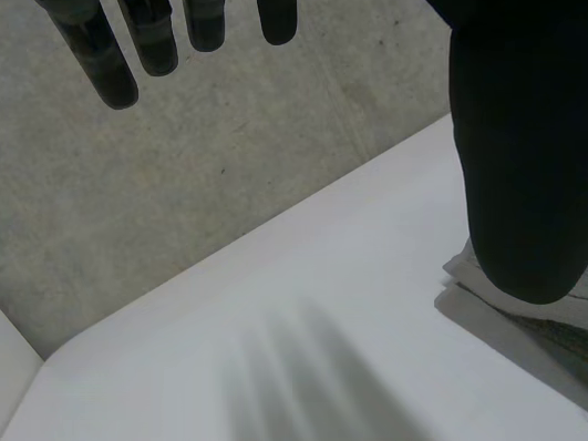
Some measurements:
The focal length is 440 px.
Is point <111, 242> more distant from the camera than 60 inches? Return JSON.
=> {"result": false}
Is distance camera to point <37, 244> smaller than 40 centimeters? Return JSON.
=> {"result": false}
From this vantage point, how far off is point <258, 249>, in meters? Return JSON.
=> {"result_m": 0.589}
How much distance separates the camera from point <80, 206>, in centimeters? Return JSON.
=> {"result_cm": 59.8}
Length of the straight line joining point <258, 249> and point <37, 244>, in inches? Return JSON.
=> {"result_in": 12.0}
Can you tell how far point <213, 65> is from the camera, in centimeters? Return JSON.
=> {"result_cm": 60.5}
